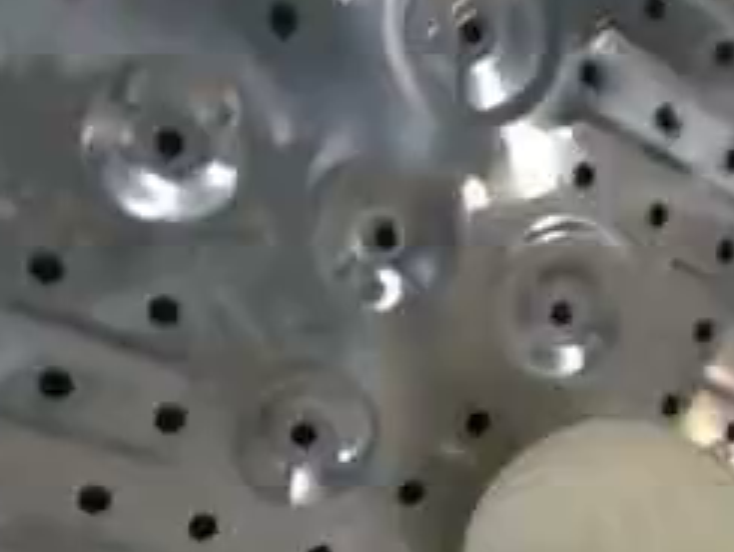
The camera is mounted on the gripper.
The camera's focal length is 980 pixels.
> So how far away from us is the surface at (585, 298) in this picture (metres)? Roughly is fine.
The distance from the camera to the surface at (585, 298) is 0.24 metres.
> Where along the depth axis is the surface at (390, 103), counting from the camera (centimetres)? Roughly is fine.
Seen from the camera, the surface at (390, 103) lies at a depth of 23 centimetres.
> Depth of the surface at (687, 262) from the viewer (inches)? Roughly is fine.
The surface at (687, 262) has a depth from the camera of 9 inches.
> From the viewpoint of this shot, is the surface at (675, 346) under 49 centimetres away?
yes
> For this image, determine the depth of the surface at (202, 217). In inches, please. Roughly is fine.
The surface at (202, 217) has a depth from the camera of 9 inches.
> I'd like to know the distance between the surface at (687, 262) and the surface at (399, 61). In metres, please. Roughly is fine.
The actual distance between the surface at (687, 262) and the surface at (399, 61) is close to 0.09 metres.
